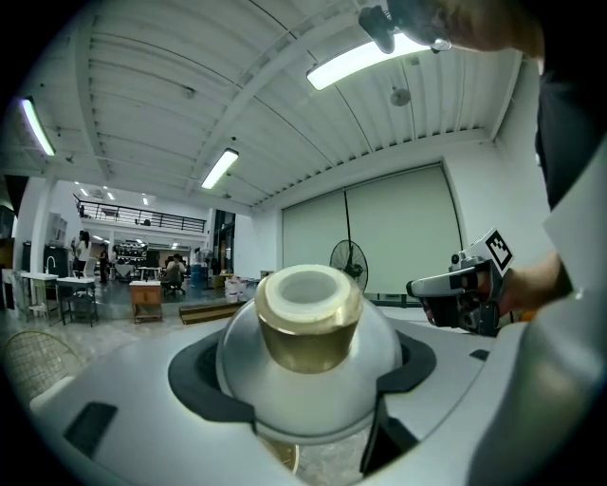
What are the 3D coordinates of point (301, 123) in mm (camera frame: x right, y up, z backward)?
(-63, 1605, -1555)

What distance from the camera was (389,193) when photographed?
7.136 feet

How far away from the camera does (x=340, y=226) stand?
2718mm

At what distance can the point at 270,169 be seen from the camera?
2.531 metres

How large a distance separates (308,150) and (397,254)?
86.77 inches

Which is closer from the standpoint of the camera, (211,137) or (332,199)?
(211,137)

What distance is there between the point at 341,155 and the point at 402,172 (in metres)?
1.080

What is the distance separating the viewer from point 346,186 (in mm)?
2662

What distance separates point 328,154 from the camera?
217.1 cm

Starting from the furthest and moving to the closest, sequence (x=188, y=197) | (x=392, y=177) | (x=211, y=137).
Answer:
(x=188, y=197), (x=392, y=177), (x=211, y=137)

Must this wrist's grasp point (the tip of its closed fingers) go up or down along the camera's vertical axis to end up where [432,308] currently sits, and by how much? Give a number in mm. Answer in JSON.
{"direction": "down", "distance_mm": 51}

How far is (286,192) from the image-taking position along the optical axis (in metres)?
3.314

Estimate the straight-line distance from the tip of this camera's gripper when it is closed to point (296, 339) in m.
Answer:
0.053

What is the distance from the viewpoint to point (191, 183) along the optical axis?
2413 mm

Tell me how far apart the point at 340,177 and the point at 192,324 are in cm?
401.2

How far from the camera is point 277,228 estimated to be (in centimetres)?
361.8

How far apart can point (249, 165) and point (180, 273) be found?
3.551m

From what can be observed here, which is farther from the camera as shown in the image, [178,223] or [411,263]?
[178,223]

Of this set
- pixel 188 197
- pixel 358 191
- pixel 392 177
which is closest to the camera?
pixel 392 177

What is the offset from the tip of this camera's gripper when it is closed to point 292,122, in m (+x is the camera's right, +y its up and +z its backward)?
(-0.181, 1.659, -1.425)

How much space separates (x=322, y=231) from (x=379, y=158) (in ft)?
5.650

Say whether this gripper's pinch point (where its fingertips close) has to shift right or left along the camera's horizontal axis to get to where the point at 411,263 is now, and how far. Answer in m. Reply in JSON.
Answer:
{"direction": "right", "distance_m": 1.611}

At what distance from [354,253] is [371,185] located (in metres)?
1.516

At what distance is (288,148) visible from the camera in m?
2.020

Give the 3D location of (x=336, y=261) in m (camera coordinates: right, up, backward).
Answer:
(0.432, -0.222, -2.017)

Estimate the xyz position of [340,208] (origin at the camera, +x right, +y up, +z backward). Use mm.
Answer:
(690, 742, -2740)

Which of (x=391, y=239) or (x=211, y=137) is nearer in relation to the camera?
(x=211, y=137)
